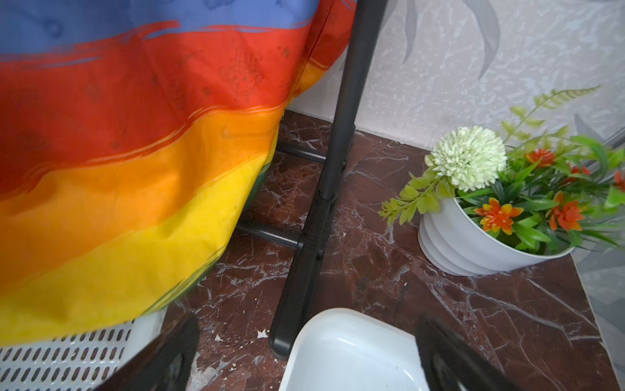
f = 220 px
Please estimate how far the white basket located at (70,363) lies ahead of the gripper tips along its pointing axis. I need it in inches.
about 2.6 inches
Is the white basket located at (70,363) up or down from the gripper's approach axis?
down
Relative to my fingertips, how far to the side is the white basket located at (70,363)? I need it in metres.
left 0.245 metres
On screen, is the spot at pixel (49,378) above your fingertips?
no
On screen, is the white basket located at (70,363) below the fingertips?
yes
